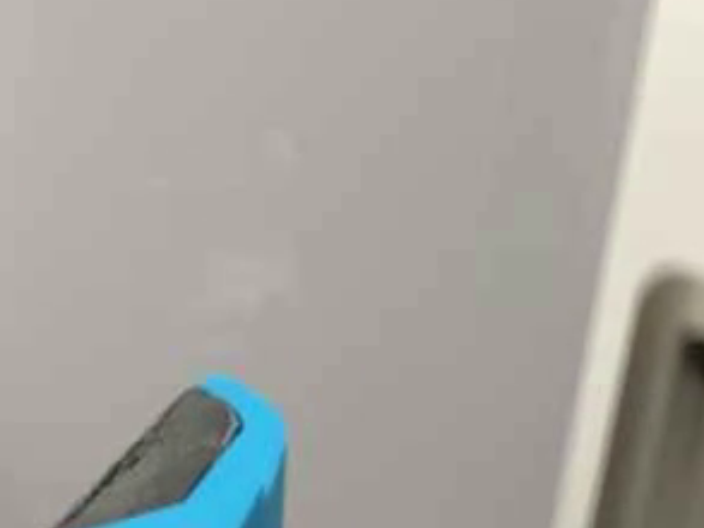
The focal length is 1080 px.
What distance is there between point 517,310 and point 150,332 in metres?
0.118

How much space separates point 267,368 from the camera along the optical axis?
34.7 cm

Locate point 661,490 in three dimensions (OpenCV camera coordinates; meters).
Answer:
(0.108, 0.080, 0.381)

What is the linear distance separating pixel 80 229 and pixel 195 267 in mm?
39

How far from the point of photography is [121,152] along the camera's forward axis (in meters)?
0.344

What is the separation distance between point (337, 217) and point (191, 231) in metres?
0.047

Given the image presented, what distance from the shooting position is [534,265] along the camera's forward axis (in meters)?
0.345

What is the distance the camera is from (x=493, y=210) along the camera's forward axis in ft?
1.127

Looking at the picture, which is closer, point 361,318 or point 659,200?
point 361,318

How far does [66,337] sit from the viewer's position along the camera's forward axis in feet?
1.140

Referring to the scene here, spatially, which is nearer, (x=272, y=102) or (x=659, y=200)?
(x=272, y=102)

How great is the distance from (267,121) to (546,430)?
0.133m

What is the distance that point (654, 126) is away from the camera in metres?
0.897

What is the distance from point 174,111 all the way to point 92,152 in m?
0.029

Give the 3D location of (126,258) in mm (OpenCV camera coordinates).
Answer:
(-72, -2, 346)

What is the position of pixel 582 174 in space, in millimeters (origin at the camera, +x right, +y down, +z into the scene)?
(73, -28, 346)

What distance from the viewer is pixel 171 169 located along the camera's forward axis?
1.129 ft

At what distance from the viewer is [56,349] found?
0.348m

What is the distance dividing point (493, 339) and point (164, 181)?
0.382 ft

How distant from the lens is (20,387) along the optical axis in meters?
0.349
